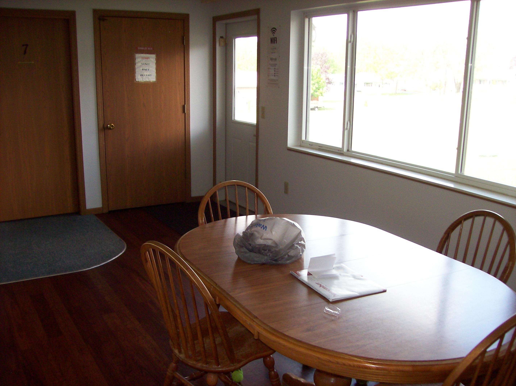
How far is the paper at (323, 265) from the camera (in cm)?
207.7
